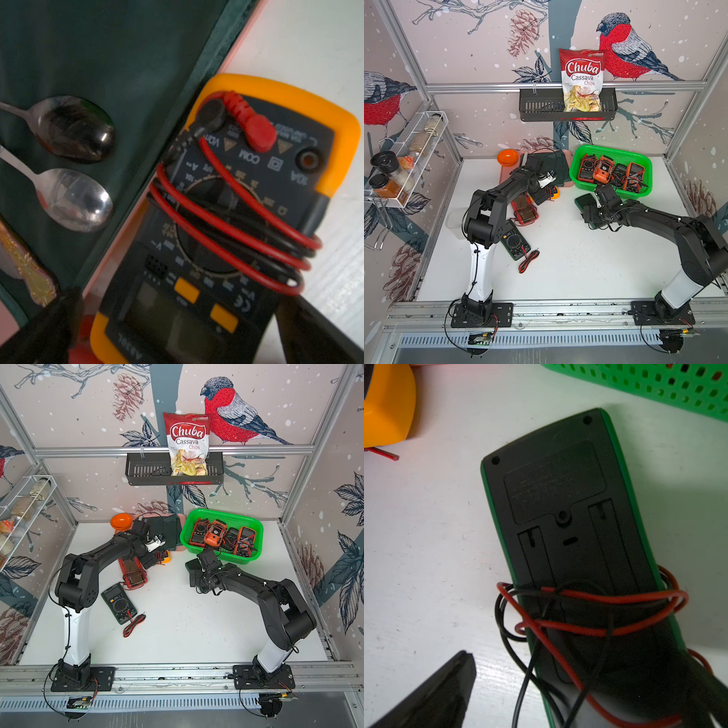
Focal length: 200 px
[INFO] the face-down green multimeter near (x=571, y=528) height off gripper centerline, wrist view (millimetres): 43 up
